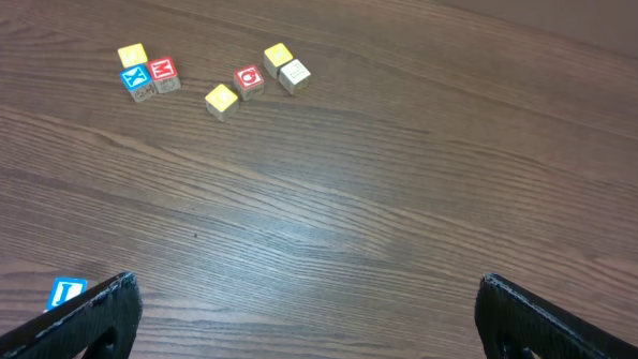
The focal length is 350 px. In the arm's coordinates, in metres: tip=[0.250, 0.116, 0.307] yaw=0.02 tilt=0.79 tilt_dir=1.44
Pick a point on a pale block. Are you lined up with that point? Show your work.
Pale block: at (295, 75)
Spot straight below the gripper: (264, 291)
Gap right in the picture ≈ 0.027 m
Gap up in the picture ≈ 0.269 m
Picture right, in the arm's axes = (cos(yaw), sin(yaw)) = (cos(0.02), sin(0.02)) = (1.000, 0.020)
Picture up, in the arm's axes = (-sin(yaw), cos(yaw)) = (-0.020, 1.000)
Move = gap right * picture right + gap up * picture up = 0.027 * (1.000, 0.020) + 0.269 * (-0.020, 1.000) = (0.022, 0.270) m
Goal = tip + move = (0.250, 0.116) + (0.022, 0.270) = (0.272, 0.386) m
Distance to move = sqrt(0.022^2 + 0.270^2) = 0.271 m
Lined up (within 0.02 m)? 0.271 >= 0.02, so no
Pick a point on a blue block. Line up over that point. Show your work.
Blue block: at (69, 287)
Spot straight below the gripper: (264, 291)
Gap right in the picture ≈ -0.193 m
Gap up in the picture ≈ 0.002 m
Picture right, in the arm's axes = (cos(yaw), sin(yaw)) = (cos(0.02), sin(0.02)) = (1.000, 0.020)
Picture up, in the arm's axes = (-sin(yaw), cos(yaw)) = (-0.020, 1.000)
Move = gap right * picture right + gap up * picture up = -0.193 * (1.000, 0.020) + 0.002 * (-0.020, 1.000) = (-0.193, -0.002) m
Goal = tip + move = (0.250, 0.116) + (-0.193, -0.002) = (0.057, 0.114) m
Distance to move = sqrt((-0.193)^2 + (-0.002)^2) = 0.193 m
Lined up before moving (within 0.02 m)? 0.193 >= 0.02, so no
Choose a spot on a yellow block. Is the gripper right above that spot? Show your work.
Yellow block: at (133, 55)
Spot straight below the gripper: (264, 291)
Gap right in the picture ≈ -0.179 m
Gap up in the picture ≈ 0.280 m
Picture right, in the arm's axes = (cos(yaw), sin(yaw)) = (cos(0.02), sin(0.02)) = (1.000, 0.020)
Picture up, in the arm's axes = (-sin(yaw), cos(yaw)) = (-0.020, 1.000)
Move = gap right * picture right + gap up * picture up = -0.179 * (1.000, 0.020) + 0.280 * (-0.020, 1.000) = (-0.185, 0.276) m
Goal = tip + move = (0.250, 0.116) + (-0.185, 0.276) = (0.065, 0.392) m
Distance to move = sqrt((-0.185)^2 + 0.276^2) = 0.332 m
Lined up (within 0.02 m)? 0.332 >= 0.02, so no
